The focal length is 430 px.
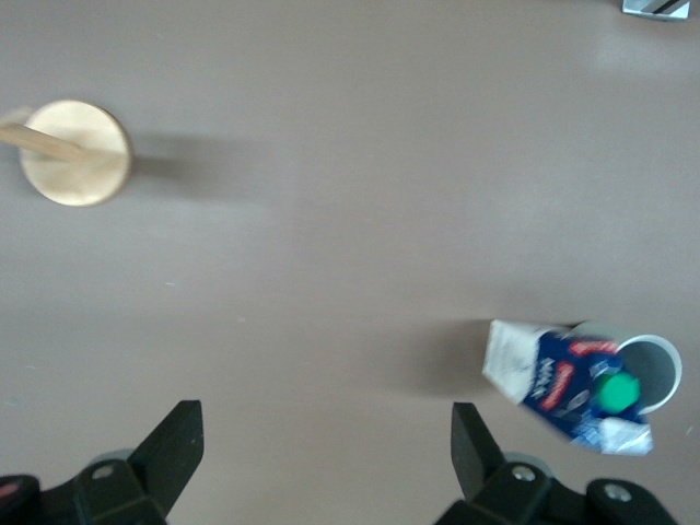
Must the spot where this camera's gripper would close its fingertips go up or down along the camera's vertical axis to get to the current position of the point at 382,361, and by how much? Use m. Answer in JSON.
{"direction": "down", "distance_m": 0.058}

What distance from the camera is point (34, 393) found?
0.54 m

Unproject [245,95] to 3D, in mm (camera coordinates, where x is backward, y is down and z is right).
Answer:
(-516, -210, -132)

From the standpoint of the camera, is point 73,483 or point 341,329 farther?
point 341,329

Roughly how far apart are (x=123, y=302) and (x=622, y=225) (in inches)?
25.25

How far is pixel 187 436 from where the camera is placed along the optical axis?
0.14m

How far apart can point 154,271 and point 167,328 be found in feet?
0.24

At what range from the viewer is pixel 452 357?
54.4 centimetres

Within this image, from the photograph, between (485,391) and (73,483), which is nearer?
(73,483)

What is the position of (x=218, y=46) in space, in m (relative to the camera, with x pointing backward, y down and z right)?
(-0.511, -0.268, -0.164)

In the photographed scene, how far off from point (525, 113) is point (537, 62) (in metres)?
0.06

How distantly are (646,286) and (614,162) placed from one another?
0.17 meters

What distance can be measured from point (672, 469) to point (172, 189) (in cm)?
74.7

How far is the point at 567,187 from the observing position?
20.96 inches

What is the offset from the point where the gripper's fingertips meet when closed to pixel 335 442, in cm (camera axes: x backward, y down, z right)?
(-38.3, 16.5, -1.3)

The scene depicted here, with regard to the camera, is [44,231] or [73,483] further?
[44,231]

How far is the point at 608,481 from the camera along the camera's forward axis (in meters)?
0.10

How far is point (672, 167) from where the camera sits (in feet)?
1.75

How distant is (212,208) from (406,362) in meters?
0.31

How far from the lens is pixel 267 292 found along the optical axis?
0.53 metres

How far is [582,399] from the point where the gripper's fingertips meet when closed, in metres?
0.29

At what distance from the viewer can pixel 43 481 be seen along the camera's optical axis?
0.54 meters

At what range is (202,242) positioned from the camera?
0.53m

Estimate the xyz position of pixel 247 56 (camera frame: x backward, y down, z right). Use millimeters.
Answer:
(-513, -257, -129)

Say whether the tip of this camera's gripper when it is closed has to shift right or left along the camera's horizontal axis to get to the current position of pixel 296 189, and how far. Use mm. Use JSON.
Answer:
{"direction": "left", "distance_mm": 60}
